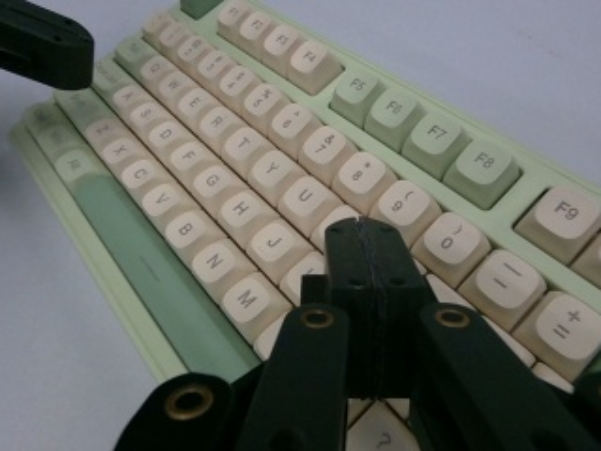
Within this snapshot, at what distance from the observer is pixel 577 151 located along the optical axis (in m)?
0.16

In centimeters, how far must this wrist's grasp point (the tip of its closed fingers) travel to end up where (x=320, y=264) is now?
2.2

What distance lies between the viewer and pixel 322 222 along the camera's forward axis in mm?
137

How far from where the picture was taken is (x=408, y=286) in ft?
0.24

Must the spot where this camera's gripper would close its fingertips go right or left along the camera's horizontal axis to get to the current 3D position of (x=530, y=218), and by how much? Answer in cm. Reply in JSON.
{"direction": "right", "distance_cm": 5.3}

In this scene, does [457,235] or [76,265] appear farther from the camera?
[76,265]

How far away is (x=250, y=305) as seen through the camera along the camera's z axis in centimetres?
12.9

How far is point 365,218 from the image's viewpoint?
113 millimetres

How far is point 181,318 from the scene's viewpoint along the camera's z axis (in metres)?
0.13

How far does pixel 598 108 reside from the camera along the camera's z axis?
6.75 inches

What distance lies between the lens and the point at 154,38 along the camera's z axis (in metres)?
0.21

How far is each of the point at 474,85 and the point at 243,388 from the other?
0.19m

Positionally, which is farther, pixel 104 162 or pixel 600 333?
pixel 104 162

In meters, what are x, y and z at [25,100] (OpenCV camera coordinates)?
(-0.175, -0.080, 0.268)

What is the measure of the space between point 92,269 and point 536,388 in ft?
0.50

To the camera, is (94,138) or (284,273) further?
(94,138)

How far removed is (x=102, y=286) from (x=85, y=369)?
3.6 centimetres

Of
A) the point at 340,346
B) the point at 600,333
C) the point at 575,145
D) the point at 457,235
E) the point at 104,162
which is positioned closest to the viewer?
the point at 340,346

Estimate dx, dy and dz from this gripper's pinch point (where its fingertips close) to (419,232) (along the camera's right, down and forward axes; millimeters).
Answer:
(22, -4, 14)

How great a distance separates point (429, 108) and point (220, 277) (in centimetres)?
9.4

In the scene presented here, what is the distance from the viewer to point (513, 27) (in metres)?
0.21

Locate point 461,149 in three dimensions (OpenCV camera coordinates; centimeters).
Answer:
(5.4, -2.5, 13.3)

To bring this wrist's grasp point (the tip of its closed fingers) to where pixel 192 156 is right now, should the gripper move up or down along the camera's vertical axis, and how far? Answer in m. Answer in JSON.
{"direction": "up", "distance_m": 0.034}

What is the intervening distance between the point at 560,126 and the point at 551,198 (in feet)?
0.25

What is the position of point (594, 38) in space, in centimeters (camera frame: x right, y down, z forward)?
(14.5, -9.2, 19.2)

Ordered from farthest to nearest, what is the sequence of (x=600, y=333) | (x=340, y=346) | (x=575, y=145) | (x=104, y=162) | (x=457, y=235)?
(x=104, y=162)
(x=575, y=145)
(x=457, y=235)
(x=600, y=333)
(x=340, y=346)

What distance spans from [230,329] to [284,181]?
0.181 ft
